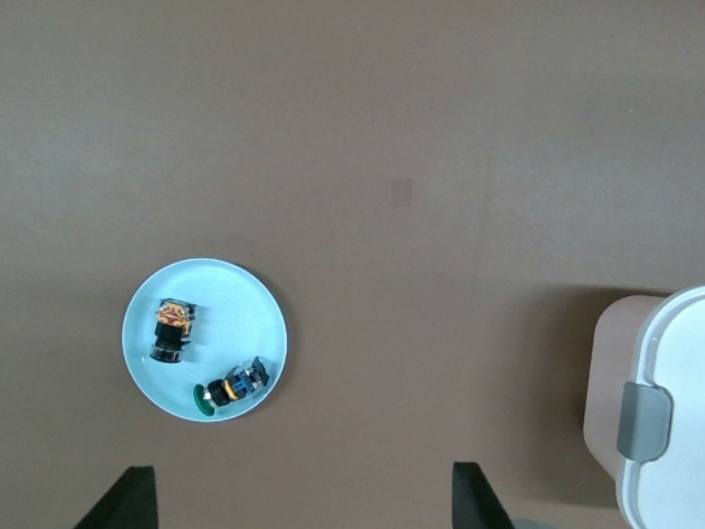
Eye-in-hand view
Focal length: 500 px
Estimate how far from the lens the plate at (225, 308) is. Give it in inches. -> about 22.3 inches
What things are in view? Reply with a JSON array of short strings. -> ["light blue plate", "small dark object with an orange patterned part", "small dark object with a green end", "container with a white lid and grey latch", "dark gripper fingers"]
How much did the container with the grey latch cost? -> The photo can't show what the container cost.
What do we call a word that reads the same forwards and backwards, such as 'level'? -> A word that reads the same in both directions is called a palindrome.
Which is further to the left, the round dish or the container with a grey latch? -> The round dish
